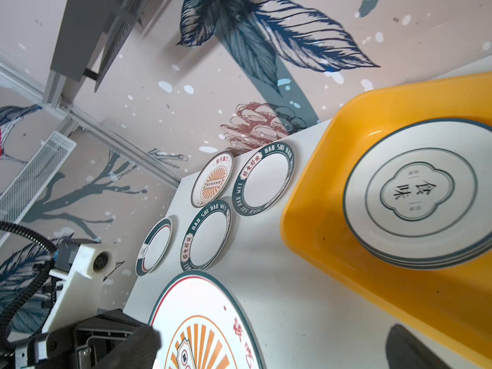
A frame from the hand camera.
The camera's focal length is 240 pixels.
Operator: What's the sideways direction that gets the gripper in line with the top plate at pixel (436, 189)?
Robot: right
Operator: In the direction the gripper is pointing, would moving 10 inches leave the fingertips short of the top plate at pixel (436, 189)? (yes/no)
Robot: no
